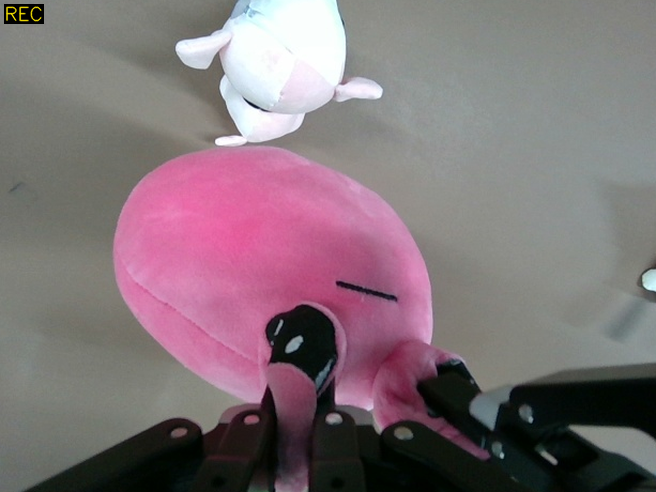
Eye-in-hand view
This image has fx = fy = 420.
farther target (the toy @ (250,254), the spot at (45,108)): the spot at (45,108)
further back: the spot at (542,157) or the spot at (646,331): the spot at (646,331)
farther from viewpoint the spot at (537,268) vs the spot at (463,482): the spot at (537,268)
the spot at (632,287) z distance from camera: 28.0 inches
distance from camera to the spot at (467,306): 25.3 inches
